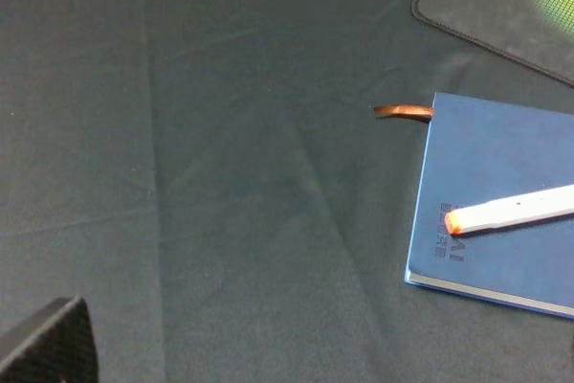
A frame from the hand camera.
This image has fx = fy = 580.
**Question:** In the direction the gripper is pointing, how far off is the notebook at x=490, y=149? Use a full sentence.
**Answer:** Looking down the gripper's axis, the fingertips are behind the notebook at x=490, y=149 by 28.2 centimetres.

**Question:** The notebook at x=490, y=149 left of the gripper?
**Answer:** No.

